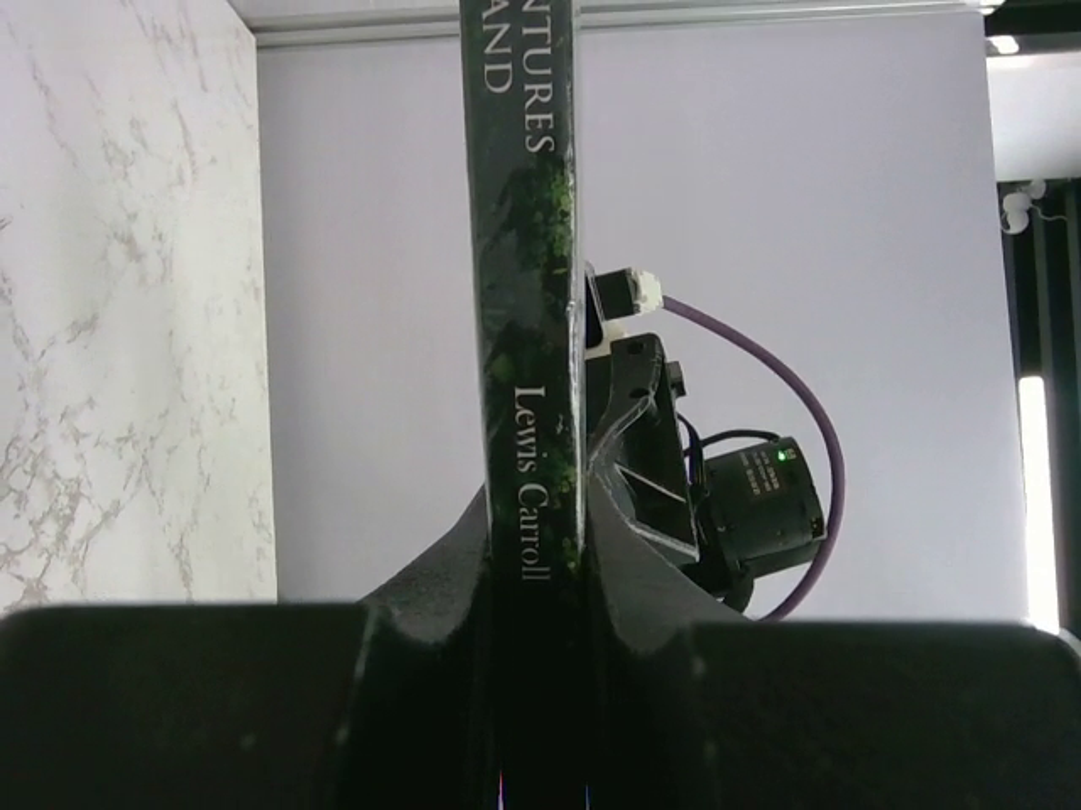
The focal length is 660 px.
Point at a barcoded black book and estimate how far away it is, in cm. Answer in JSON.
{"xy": [516, 41], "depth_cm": 7.8}
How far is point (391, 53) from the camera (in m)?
0.836
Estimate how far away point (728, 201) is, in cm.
83.5
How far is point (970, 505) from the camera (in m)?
0.833
